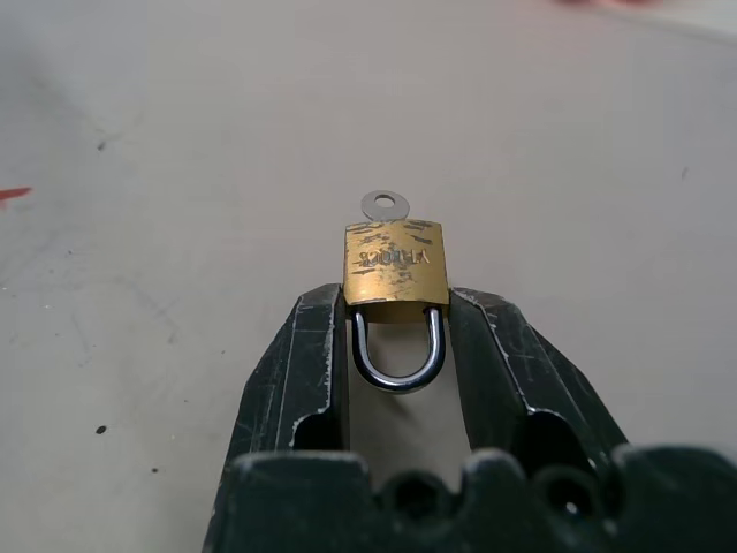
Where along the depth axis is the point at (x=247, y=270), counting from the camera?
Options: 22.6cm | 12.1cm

12.1cm

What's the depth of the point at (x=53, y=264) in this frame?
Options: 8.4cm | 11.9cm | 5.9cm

11.9cm

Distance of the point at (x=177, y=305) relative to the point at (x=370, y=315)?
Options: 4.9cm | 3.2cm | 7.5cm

4.9cm

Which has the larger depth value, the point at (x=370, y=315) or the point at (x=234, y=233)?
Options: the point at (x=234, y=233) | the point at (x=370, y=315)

the point at (x=234, y=233)

